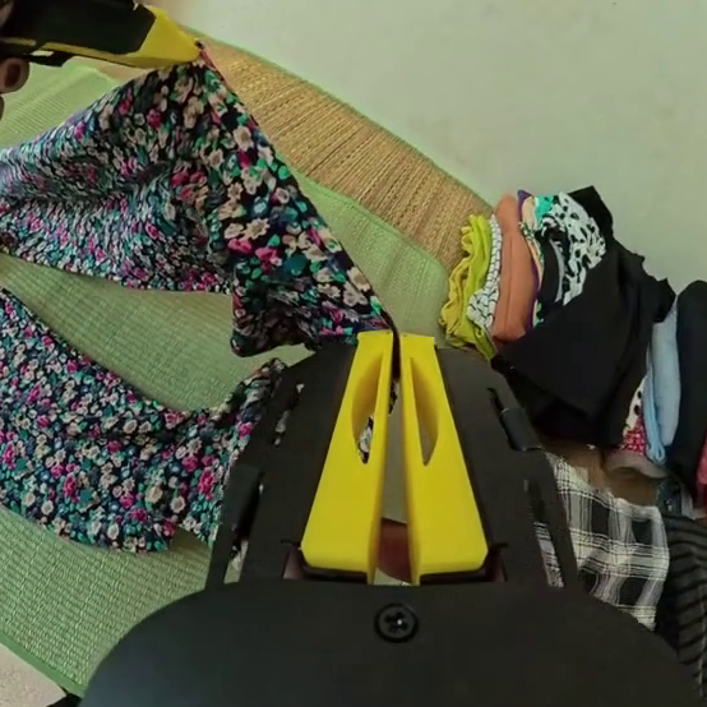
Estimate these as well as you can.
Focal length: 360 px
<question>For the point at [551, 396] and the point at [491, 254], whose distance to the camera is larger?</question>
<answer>point at [491, 254]</answer>
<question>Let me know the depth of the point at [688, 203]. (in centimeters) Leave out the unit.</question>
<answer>48.3</answer>
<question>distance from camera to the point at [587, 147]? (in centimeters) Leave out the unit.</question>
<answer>51.0</answer>
